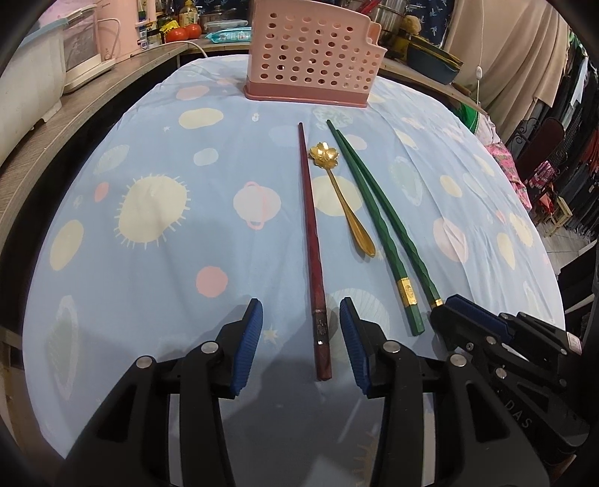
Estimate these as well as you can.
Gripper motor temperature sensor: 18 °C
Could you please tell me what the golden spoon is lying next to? The golden spoon is lying on the tablecloth between the dark red chopstick and the pair of green chopsticks.
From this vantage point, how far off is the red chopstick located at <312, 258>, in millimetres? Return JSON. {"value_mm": 144}
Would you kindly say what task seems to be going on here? Picking up or sorting utensils
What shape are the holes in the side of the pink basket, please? The holes in the side of the pink basket are rounded.
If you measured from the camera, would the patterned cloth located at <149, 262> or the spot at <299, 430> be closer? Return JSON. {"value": "spot at <299, 430>"}
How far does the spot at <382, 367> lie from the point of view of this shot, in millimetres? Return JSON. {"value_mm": 70}
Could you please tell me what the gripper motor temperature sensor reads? The gripper motor temperature sensor reads 18 °C.
